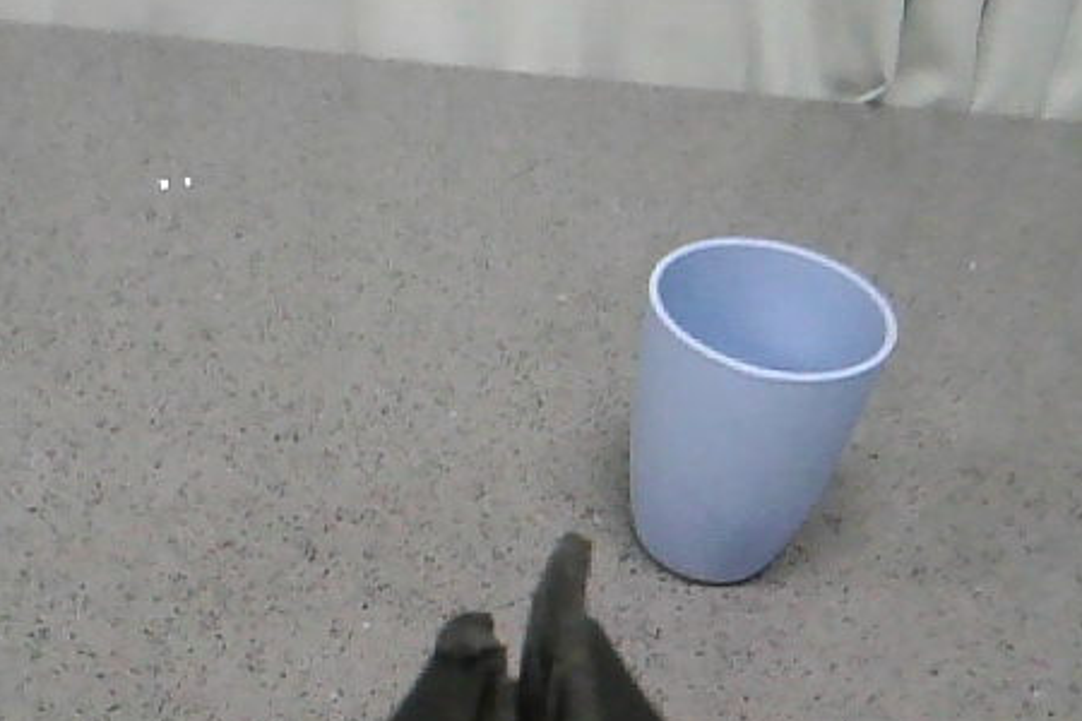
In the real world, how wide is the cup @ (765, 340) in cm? ~7.1 cm
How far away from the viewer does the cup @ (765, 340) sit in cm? ~42.0 cm
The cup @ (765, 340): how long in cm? ~11.9 cm
